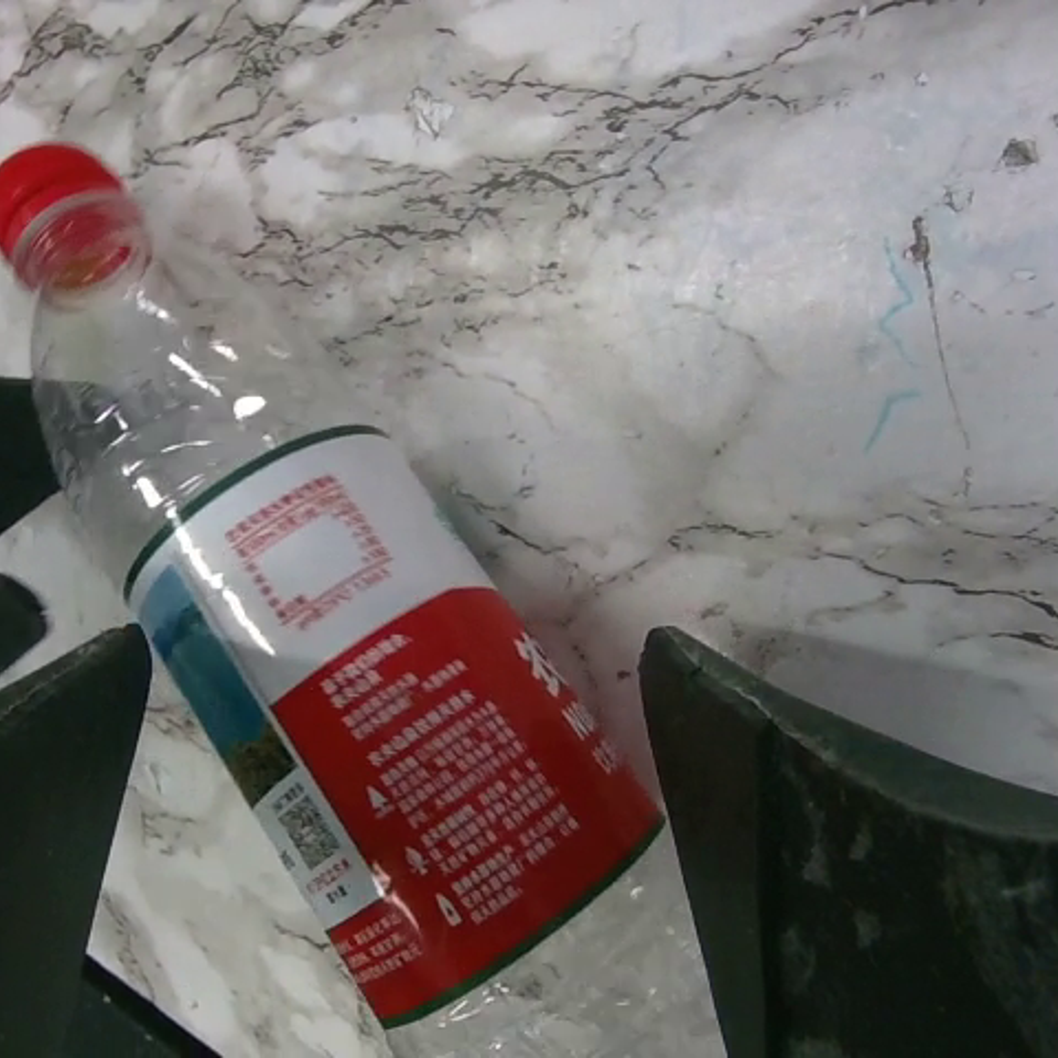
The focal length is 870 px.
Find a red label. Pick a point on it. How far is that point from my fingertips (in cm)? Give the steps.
Where the fingertips would meet: at (391, 648), depth ≈ 14.9 cm
Red label: at (479, 792), depth ≈ 12.9 cm
Forward = object depth - fingertip depth = 12.9 - 14.9 = -2.0 cm
Right of the fingertips ≈ 1.4 cm
Down from the fingertips ≈ 1.9 cm
Distance = √(forward² + right² + down²) = √((-2.0)² + 1.4² + 1.9²) = 3.1 cm
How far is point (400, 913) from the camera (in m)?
0.13
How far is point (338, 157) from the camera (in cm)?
19.5
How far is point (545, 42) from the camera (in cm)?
16.2
